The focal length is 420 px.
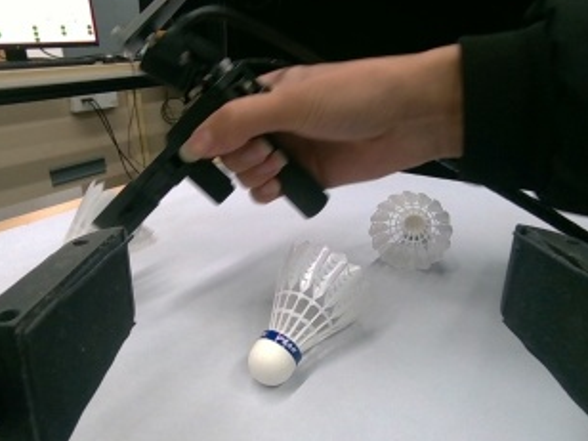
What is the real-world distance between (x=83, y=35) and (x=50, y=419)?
6.372ft

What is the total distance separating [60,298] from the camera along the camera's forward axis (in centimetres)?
6.4

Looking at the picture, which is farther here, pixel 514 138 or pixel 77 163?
pixel 77 163

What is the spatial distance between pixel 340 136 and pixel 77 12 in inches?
70.72

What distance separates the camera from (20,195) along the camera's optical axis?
1.361 m

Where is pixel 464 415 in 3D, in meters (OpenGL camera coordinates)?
(0.085, -0.097, -0.210)

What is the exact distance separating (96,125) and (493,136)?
1.552 metres

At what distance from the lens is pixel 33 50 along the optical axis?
1599 millimetres

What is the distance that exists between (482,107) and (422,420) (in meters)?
0.168

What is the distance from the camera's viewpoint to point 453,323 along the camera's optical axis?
0.278m

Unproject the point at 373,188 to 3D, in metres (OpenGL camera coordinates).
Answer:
(0.099, 0.041, -0.530)

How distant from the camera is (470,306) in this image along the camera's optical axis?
0.295m

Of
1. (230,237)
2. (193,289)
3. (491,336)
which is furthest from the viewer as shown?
(230,237)

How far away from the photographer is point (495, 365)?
242mm

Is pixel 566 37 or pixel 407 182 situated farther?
pixel 407 182

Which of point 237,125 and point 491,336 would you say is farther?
point 491,336

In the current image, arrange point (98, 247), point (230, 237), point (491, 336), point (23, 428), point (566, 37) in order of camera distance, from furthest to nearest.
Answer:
point (230, 237) > point (491, 336) > point (566, 37) > point (98, 247) > point (23, 428)

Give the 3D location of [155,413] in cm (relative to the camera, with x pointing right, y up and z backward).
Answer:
(-7.2, -10.0, -21.1)

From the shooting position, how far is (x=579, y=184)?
23.1 cm

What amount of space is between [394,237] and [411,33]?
3.235 feet

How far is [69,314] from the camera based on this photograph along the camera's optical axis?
0.066 meters

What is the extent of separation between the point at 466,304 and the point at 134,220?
236mm

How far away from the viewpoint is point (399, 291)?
1.034 feet
